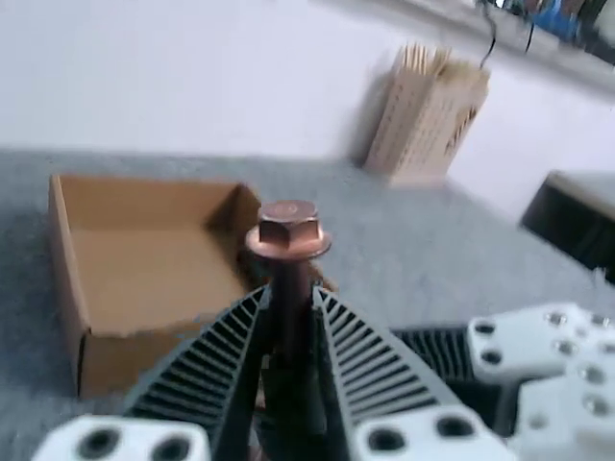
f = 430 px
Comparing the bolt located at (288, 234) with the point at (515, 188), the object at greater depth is the point at (515, 188).
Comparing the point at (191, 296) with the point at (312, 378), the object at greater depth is the point at (191, 296).
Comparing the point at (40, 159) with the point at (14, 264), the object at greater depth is the point at (40, 159).
